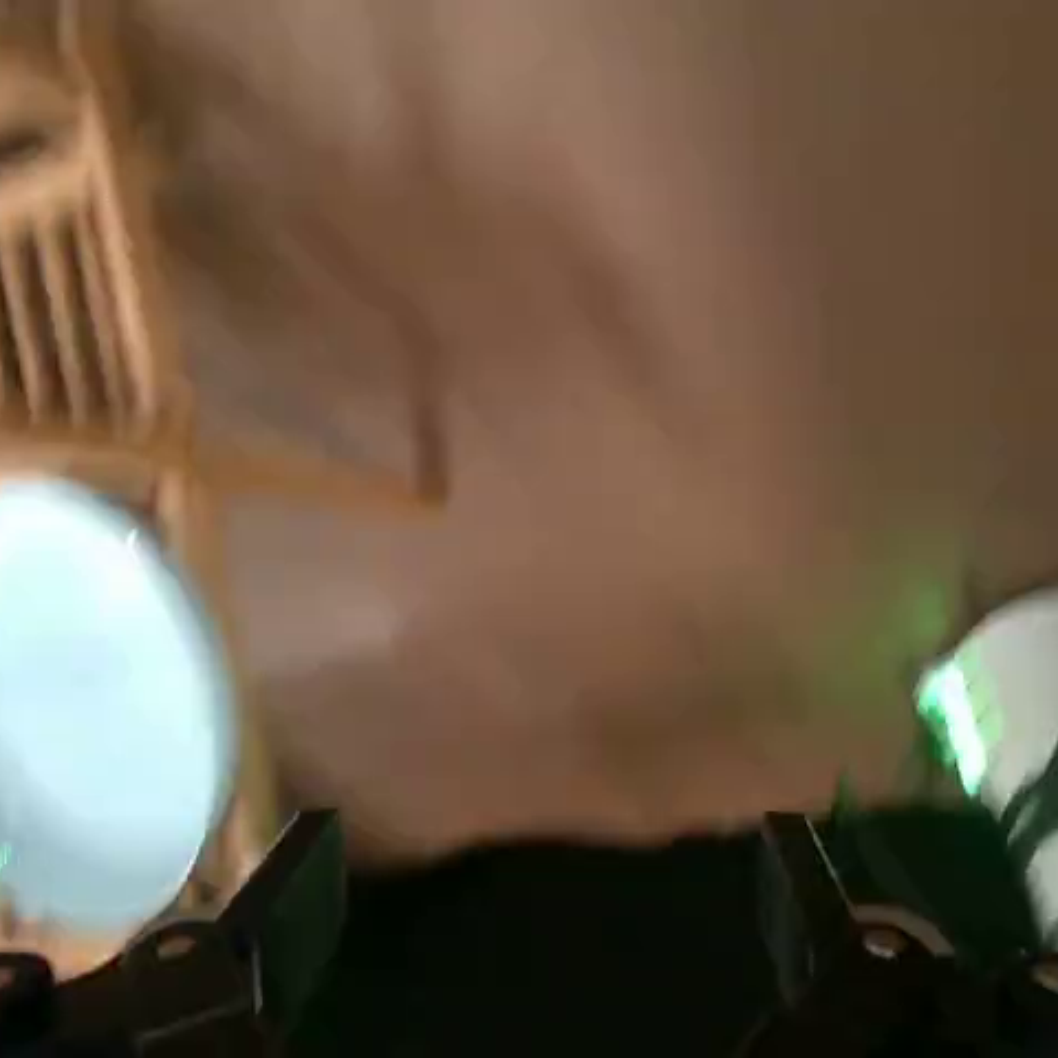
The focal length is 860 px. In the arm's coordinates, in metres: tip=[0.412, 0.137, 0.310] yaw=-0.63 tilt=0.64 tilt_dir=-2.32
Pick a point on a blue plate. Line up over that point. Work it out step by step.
Blue plate: at (7, 693)
Going straight down, the gripper lands at: (648, 180)
Offset right in the image ~ -0.285 m
Offset up in the image ~ -0.177 m
Image right, in the arm's axes = (cos(yaw), sin(yaw)) = (cos(-0.63), sin(-0.63)) = (0.808, -0.589)
Image up, in the arm's axes = (-sin(yaw), cos(yaw)) = (0.589, 0.808)
Move = offset right * image right + offset up * image up = -0.285 * (0.808, -0.589) + (-0.177) * (0.589, 0.808) = (-0.335, 0.025) m
Target = tip + move = (0.412, 0.137) + (-0.335, 0.025) = (0.077, 0.162) m
Distance to move = sqrt((-0.335)**2 + 0.025**2) = 0.336 m
Already lined up (within 0.02 m)? 0.336 >= 0.02, so no
